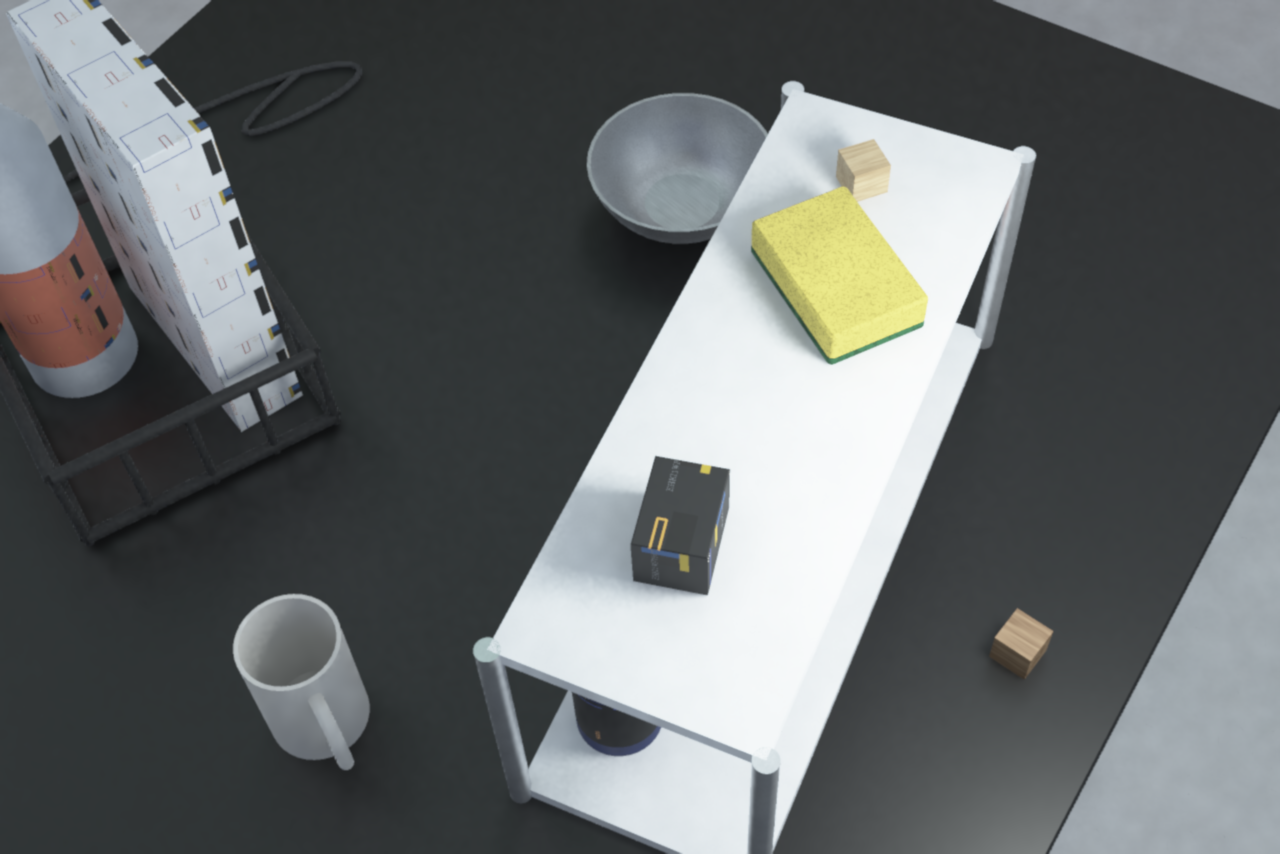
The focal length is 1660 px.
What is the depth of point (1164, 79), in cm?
149.6
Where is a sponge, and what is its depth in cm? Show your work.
Location: (838, 275)
Opposite edges: (793, 206), (886, 342)
Apparent span = √((886 − 793)² + (342 − 206)²) = 165 px
Actual span ≈ 11.3 cm
Depth = focal length × actual span / apparent span = 1660 × 11.3 / 165 = 113.7 cm
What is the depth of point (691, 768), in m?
1.128
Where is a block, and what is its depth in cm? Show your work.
Location: (863, 170)
Opposite edges: (855, 144), (871, 197)
Apparent span = √((871 − 855)² + (197 − 144)²) = 55 px
Actual span ≈ 3.8 cm
Depth = focal length × actual span / apparent span = 1660 × 3.8 / 55 = 114.7 cm
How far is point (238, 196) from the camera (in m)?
1.454
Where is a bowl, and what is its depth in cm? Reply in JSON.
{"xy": [673, 164], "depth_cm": 145.0}
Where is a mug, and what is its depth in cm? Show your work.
Location: (293, 657)
Opposite edges: (258, 704), (355, 665)
Apparent span = √((355 − 258)² + (704 − 665)²) = 105 px
Actual span ≈ 6.7 cm
Depth = focal length × actual span / apparent span = 1660 × 6.7 / 105 = 105.9 cm
